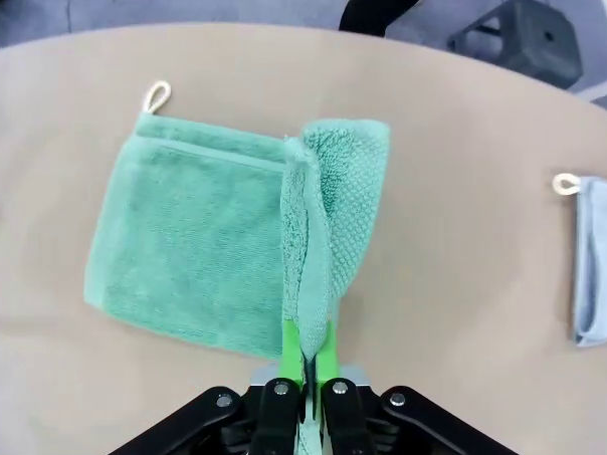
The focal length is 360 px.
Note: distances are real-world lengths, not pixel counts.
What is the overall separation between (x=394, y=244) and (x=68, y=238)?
0.29m

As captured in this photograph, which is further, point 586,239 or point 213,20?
point 213,20

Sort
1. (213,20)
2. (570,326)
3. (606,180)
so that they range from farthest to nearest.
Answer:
(213,20) → (570,326) → (606,180)

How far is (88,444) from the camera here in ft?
0.97

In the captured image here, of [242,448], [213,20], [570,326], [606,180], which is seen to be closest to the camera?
[242,448]

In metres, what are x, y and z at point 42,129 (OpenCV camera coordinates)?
(-0.254, -0.099, 0.283)

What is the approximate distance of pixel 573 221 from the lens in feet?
1.00

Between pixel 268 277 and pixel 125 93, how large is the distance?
0.686 feet

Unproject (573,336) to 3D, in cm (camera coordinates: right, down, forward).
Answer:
(29.7, 11.7, 30.9)

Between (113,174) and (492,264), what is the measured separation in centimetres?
35.0

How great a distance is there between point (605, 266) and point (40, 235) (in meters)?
0.56

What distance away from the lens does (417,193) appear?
0.30 m

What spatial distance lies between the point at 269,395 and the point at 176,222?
0.728 feet

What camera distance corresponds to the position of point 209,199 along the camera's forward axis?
29.1 cm

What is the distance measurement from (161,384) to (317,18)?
1.26m

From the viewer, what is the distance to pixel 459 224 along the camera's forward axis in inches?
11.84

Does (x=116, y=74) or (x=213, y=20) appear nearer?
(x=116, y=74)

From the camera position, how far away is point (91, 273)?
0.29m

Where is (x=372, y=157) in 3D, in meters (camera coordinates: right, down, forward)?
(0.025, -0.026, 0.129)

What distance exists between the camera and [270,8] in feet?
3.81

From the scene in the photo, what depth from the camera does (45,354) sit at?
0.29 metres

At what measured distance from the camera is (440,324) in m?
0.30

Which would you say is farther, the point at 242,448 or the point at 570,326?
the point at 570,326
